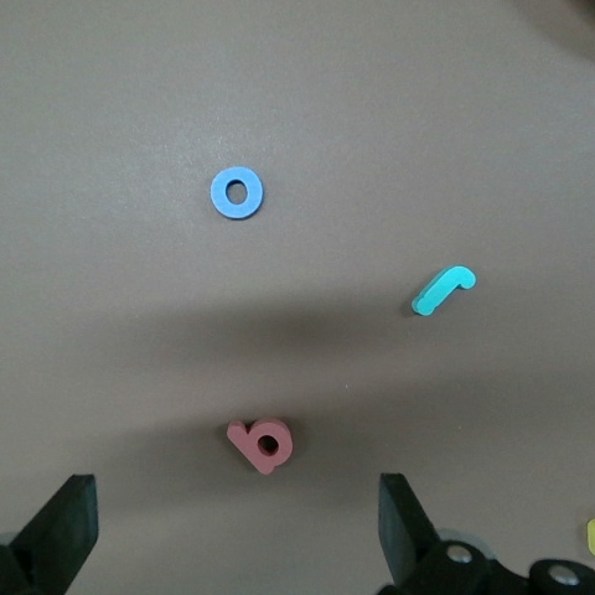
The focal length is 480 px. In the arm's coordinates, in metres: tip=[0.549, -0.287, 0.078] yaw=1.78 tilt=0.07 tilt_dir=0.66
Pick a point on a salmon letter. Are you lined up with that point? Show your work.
Salmon letter: pixel (260, 444)
Going straight down, the gripper lands at: (243, 398)
Gap right in the picture ≈ 0.008 m
Gap up in the picture ≈ -0.024 m
Picture right, in the arm's axes = (cos(yaw), sin(yaw)) = (cos(1.78), sin(1.78)) = (-0.208, 0.978)
Picture up, in the arm's axes = (-sin(yaw), cos(yaw)) = (-0.978, -0.208)
Move = gap right × picture right + gap up × picture up = 0.008 × (-0.208, 0.978) + (-0.024) × (-0.978, -0.208) = (0.022, 0.013) m
Goal = tip + move = (0.549, -0.287) + (0.022, 0.013) = (0.571, -0.274) m
Distance to move = √(0.022² + 0.013²) = 0.026 m
Lined up (within 0.02 m)? 0.026 ≥ 0.02, so no
